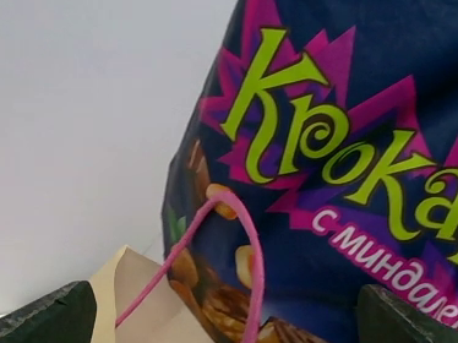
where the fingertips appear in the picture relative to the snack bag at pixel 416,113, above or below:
below
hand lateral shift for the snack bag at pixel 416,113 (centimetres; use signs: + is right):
5.7
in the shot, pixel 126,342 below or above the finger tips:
below
